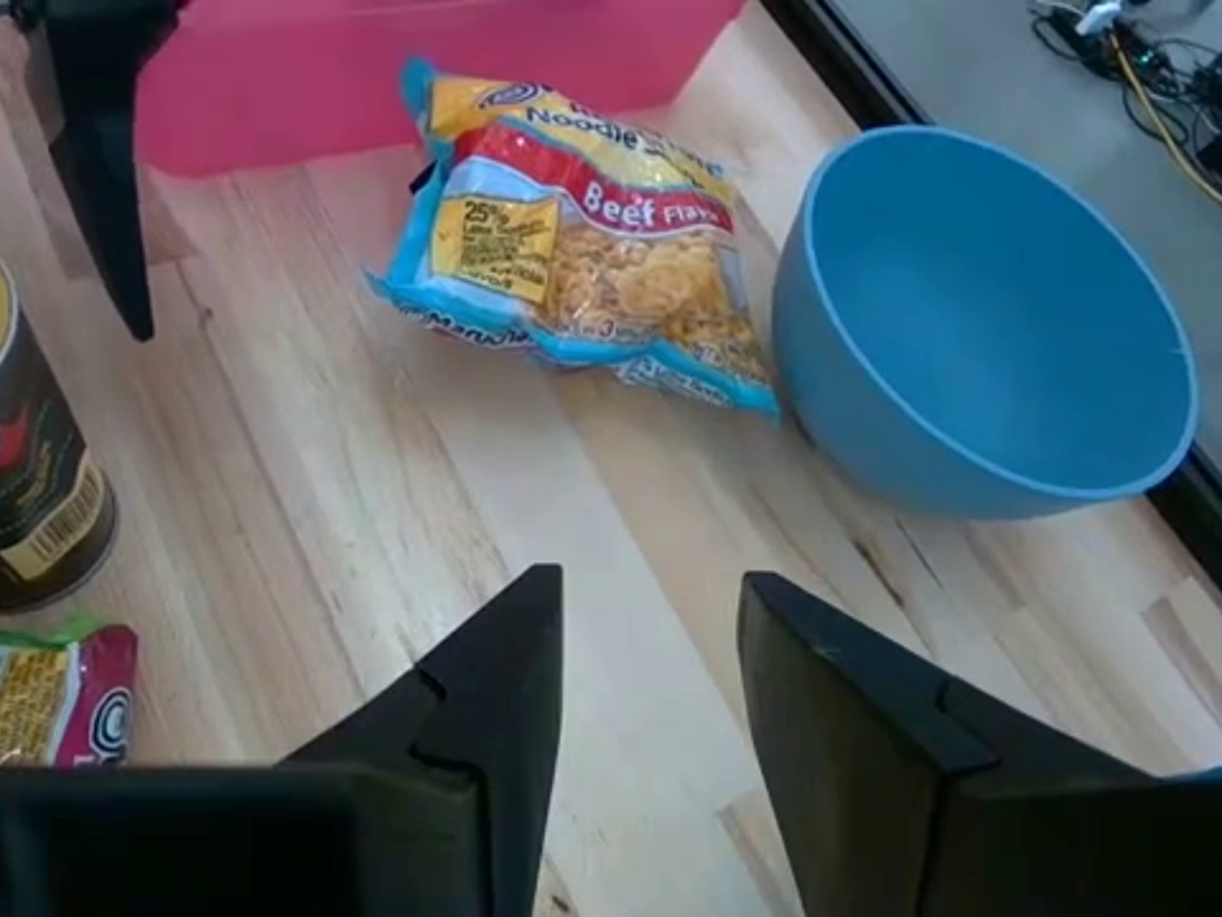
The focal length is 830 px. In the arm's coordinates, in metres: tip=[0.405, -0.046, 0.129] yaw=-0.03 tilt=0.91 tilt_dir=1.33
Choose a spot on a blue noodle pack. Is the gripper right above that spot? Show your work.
Blue noodle pack: at (579, 255)
Where the gripper would land: (483, 777)
Offset right in the picture ~ 0.013 m
Offset up in the picture ~ 0.150 m
Picture right, in the arm's axes = (cos(yaw), sin(yaw)) = (cos(-0.03), sin(-0.03)) = (1.000, -0.030)
Picture up, in the arm's axes = (-sin(yaw), cos(yaw)) = (0.030, 1.000)
Move = offset right * picture right + offset up * picture up = 0.013 * (1.000, -0.030) + 0.150 * (0.030, 1.000) = (0.017, 0.150) m
New position = tip + move = (0.405, -0.046) + (0.017, 0.150) = (0.422, 0.104) m
Distance to move = sqrt(0.017**2 + 0.150**2) = 0.151 m
Lined up (within 0.02 m)? 0.151 >= 0.02, so no
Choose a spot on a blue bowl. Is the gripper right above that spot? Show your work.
Blue bowl: at (986, 322)
Where the gripper would land: (483, 777)
Offset right in the picture ~ 0.192 m
Offset up in the picture ~ 0.181 m
Picture right, in the arm's axes = (cos(yaw), sin(yaw)) = (cos(-0.03), sin(-0.03)) = (1.000, -0.030)
Picture up, in the arm's axes = (-sin(yaw), cos(yaw)) = (0.030, 1.000)
Move = offset right * picture right + offset up * picture up = 0.192 * (1.000, -0.030) + 0.181 * (0.030, 1.000) = (0.197, 0.175) m
New position = tip + move = (0.405, -0.046) + (0.197, 0.175) = (0.602, 0.129) m
Distance to move = sqrt(0.197**2 + 0.175**2) = 0.264 m
Lined up (within 0.02 m)? 0.264 >= 0.02, so no
